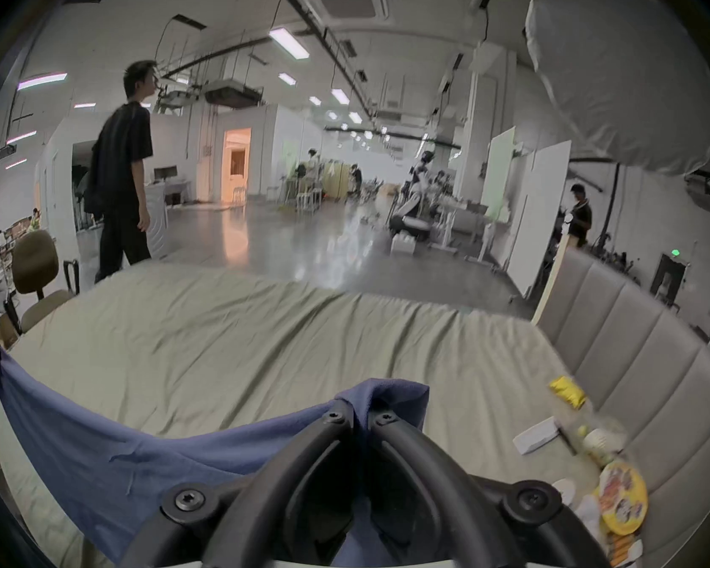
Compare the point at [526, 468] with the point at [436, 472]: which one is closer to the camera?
The point at [436, 472]
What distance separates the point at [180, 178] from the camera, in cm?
557 cm
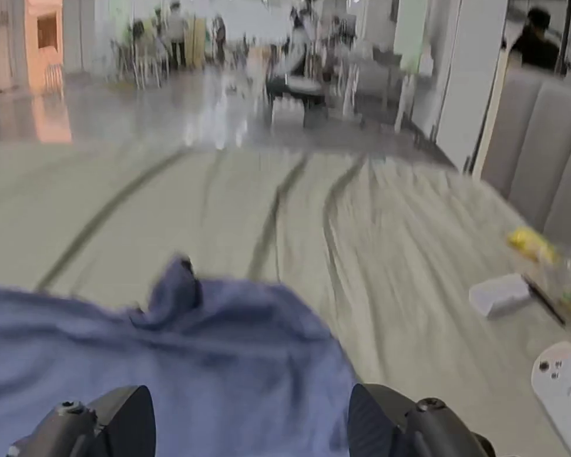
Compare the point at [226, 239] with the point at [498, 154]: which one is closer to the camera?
The point at [226, 239]
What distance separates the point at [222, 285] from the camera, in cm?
36 cm
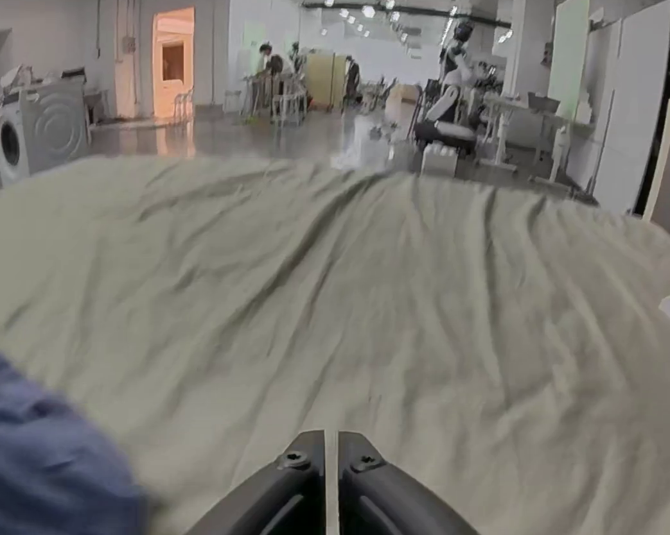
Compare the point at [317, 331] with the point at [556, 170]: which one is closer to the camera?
The point at [317, 331]
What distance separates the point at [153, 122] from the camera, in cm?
583 cm
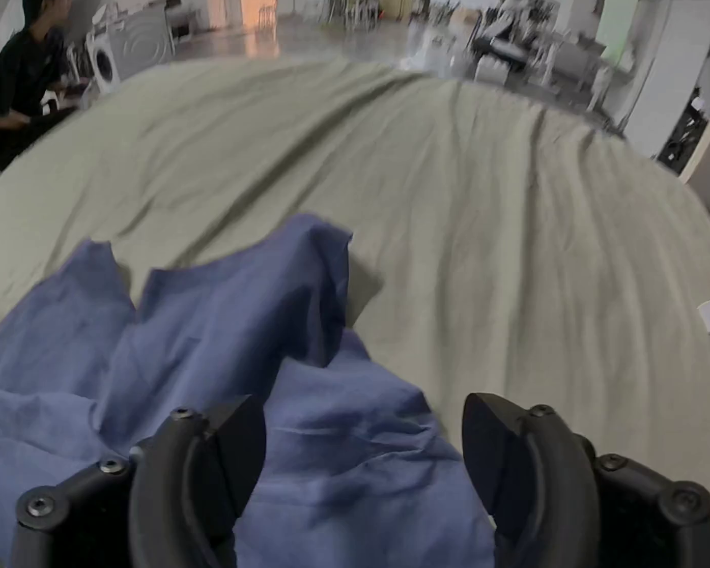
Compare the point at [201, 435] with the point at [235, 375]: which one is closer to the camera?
The point at [201, 435]
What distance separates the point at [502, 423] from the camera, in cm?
8 cm
